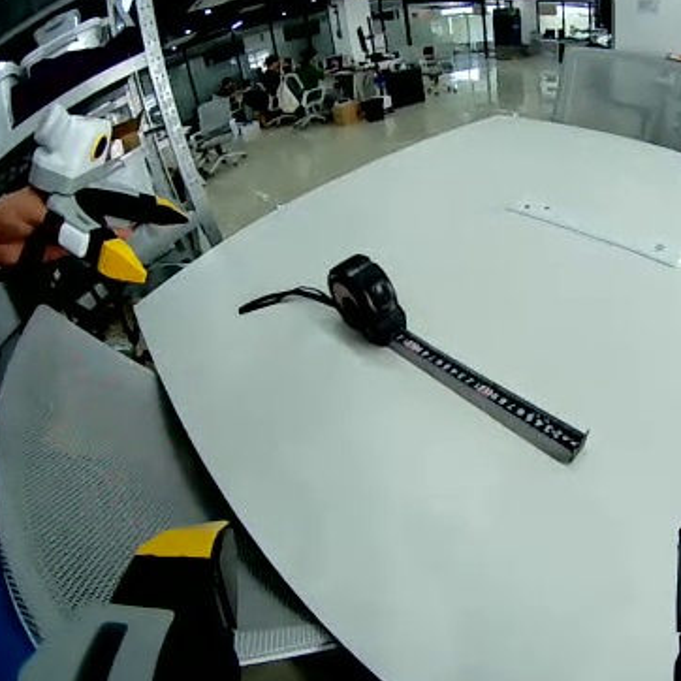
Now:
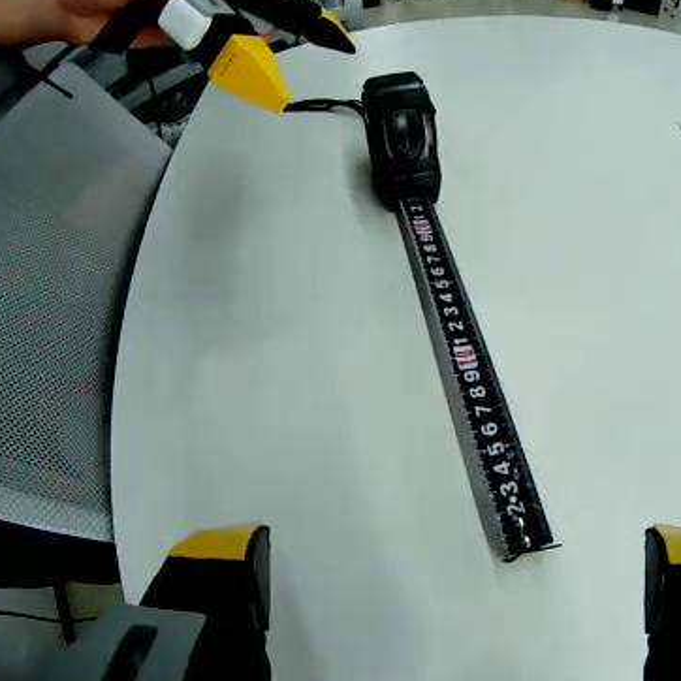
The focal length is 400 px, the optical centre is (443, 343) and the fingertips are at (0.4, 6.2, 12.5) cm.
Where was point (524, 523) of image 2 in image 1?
[566, 437]
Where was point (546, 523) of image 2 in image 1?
[576, 430]
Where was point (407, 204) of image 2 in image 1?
[393, 337]
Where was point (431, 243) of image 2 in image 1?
[423, 350]
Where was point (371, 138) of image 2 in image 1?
[349, 307]
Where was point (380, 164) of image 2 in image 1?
[363, 320]
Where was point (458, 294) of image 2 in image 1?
[459, 366]
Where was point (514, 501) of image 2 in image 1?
[555, 432]
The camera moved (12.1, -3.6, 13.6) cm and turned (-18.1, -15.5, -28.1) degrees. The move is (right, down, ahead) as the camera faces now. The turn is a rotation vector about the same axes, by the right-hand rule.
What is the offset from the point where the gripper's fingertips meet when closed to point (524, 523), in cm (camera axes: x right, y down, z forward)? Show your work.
Same point in image 1: (566, 437)
Lens distortion: large, but it has little effect on this depth
Without the rotation = (566, 437) rotated by (18.1, 15.5, 28.1) degrees = (650, 393)
Parallax in y = 393 - 523 = -130 px
Pixels from centre = 393 - 343 = 50 px
Depth = (focal length * move down - pixels from centre * move ahead) / parallax = (400 * (-3.6) - 50 * 13.6) / (-130) = (-1440 - 680) / (-130) = -2120 / (-130) = 16.3 cm
Right of the camera: about 3.6 cm
Down from the camera: about 8.0 cm
Offset = (right, down, depth) - fingertips = (3.6, 8.0, 16.3) - (0.4, 6.2, 12.5) = (3.2, 1.8, 3.8) cm
Between the fingers? no
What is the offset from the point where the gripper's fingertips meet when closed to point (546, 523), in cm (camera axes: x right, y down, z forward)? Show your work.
Same point in image 1: (576, 430)
Lens distortion: large, but it has little effect on this depth
Without the rotation = (576, 430) rotated by (18.1, 15.5, 28.1) degrees = (665, 393)
Parallax in y = 393 - 523 = -130 px
Pixels from centre = 393 - 343 = 50 px
Depth = (focal length * move down - pixels from centre * move ahead) / parallax = (400 * (-3.6) - 50 * 13.6) / (-130) = (-1440 - 680) / (-130) = -2120 / (-130) = 16.3 cm
Right of the camera: about 4.6 cm
Down from the camera: about 8.1 cm
Offset = (right, down, depth) - fingertips = (4.6, 8.1, 16.3) - (0.4, 6.2, 12.5) = (4.2, 1.9, 3.8) cm
Between the fingers? no
